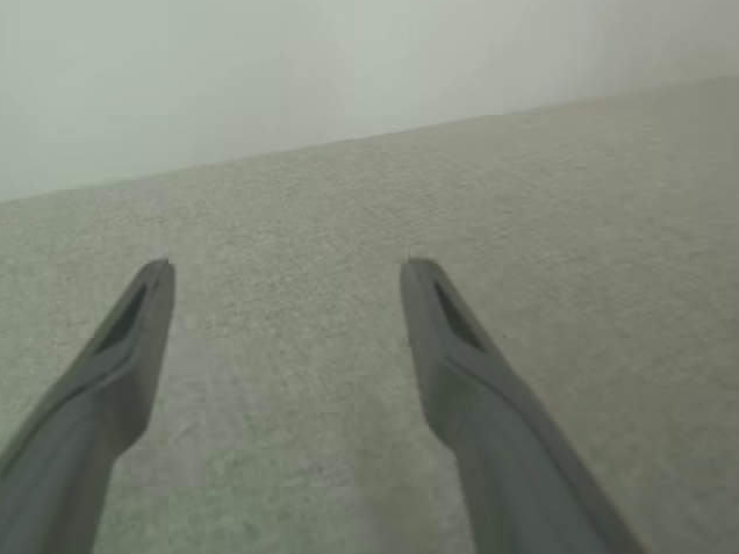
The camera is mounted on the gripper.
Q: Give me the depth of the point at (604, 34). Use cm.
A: That's 62.1 centimetres.
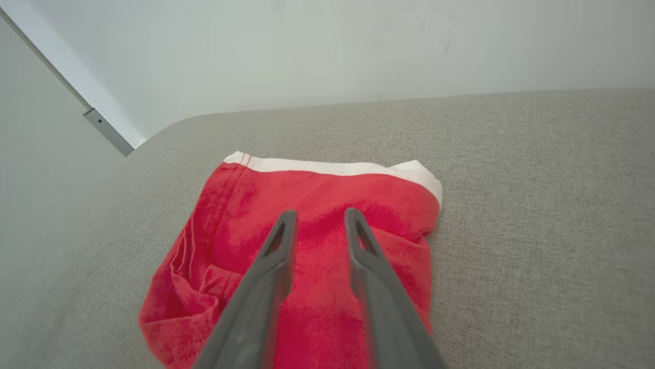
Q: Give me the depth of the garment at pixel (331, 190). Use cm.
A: That's 18.9 centimetres.
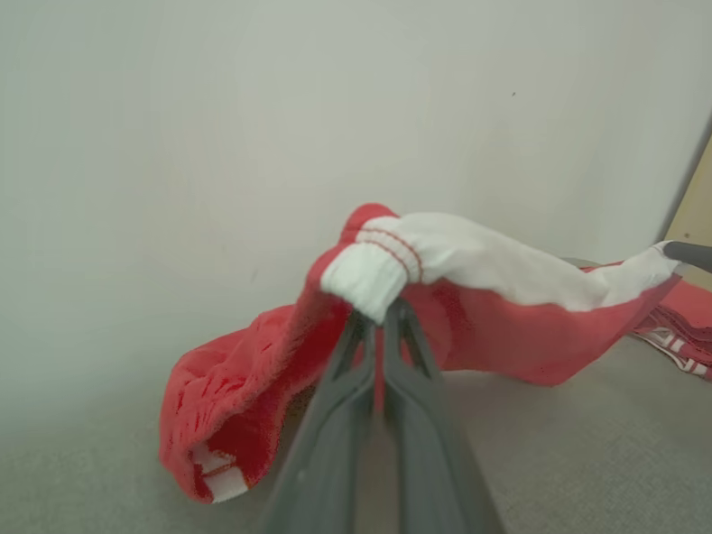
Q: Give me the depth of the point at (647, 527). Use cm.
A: That's 26.7 centimetres.
